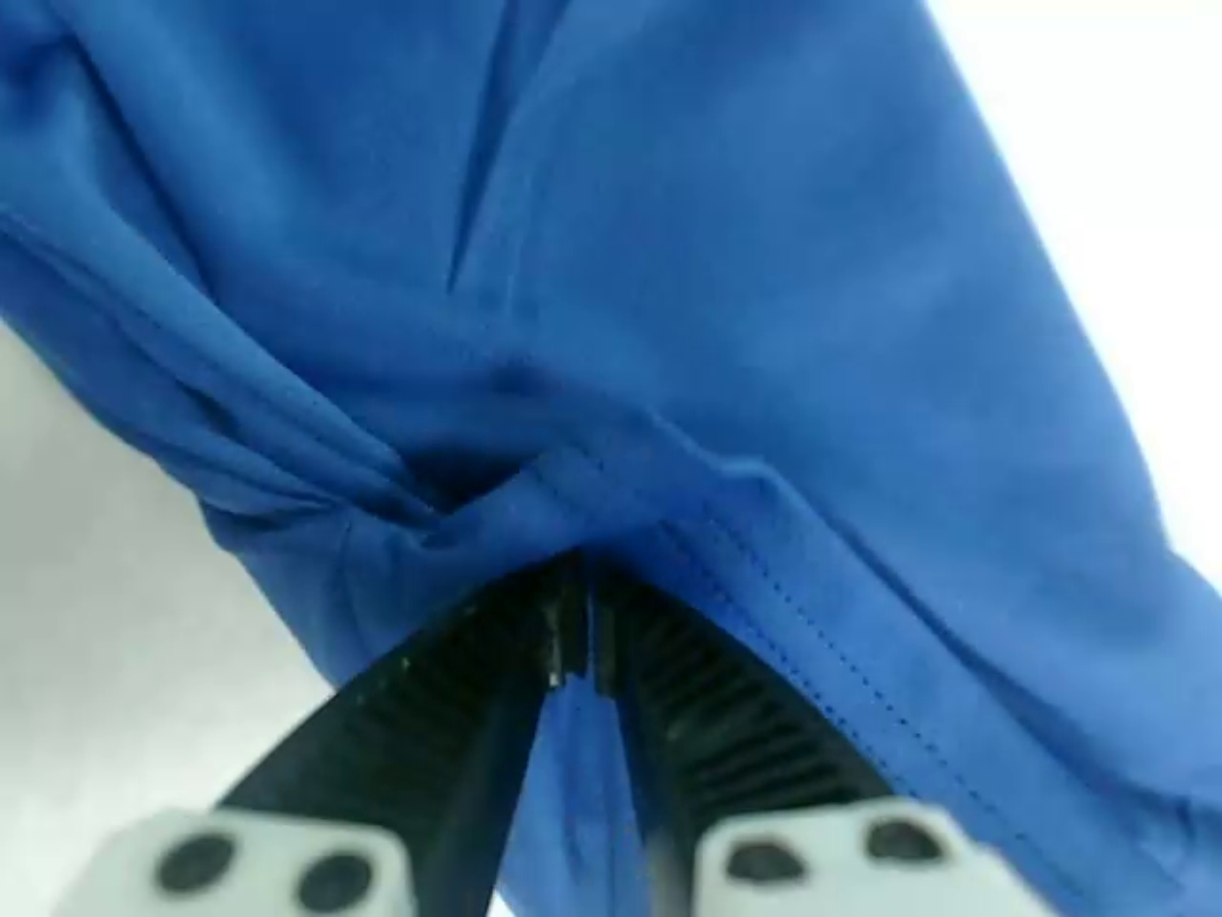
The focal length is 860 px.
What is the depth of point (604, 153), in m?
0.123
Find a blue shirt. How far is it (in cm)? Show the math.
Position in the image: (631, 287)
Endpoints: (151, 458), (1140, 458)
Apparent size = 1140 - 151 = 989 px
True size: about 15.0 cm
Distance = focal length * true size / apparent size = 860 * 15.0 / 989 = 13.0 cm
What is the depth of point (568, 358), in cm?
12.5
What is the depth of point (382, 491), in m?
0.127
